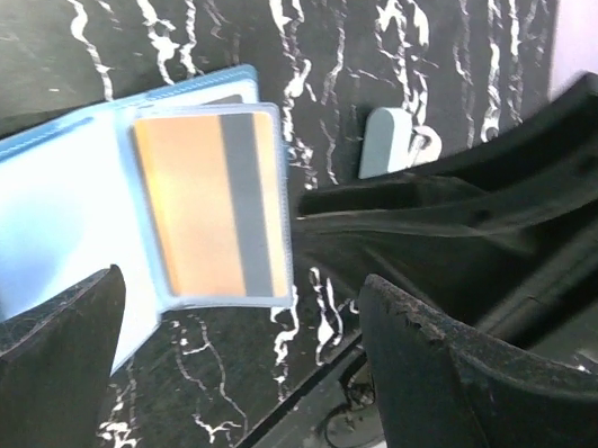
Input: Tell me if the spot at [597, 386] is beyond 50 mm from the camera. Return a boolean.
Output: true
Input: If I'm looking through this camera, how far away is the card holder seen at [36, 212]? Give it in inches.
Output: 6.0 in
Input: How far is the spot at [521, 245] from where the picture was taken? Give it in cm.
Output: 15.8 cm
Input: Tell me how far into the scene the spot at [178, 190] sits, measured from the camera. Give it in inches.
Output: 7.7 in
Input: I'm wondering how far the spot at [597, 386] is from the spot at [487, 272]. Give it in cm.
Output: 10.5 cm
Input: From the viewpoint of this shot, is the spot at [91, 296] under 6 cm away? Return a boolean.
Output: false
